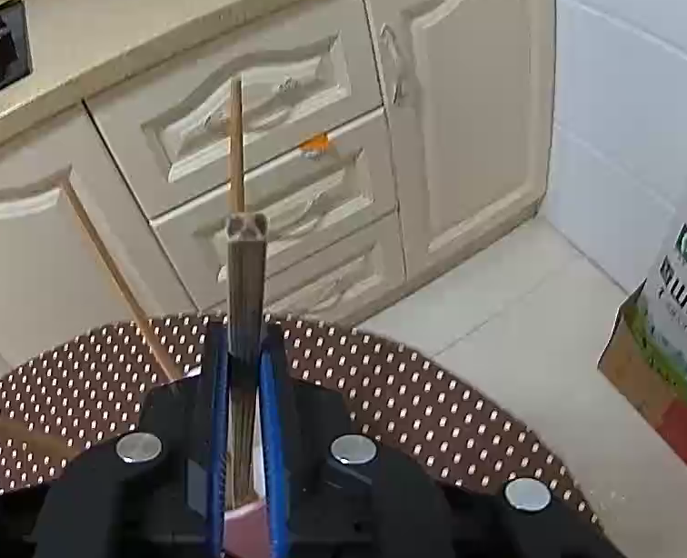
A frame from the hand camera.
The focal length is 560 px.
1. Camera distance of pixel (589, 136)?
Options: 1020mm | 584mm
1020mm
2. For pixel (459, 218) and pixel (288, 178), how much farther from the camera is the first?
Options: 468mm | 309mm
309mm
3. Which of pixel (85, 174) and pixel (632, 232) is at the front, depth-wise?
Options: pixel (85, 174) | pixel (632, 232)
pixel (85, 174)
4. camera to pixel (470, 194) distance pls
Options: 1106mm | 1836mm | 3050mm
1106mm
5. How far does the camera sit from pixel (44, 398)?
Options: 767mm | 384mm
384mm
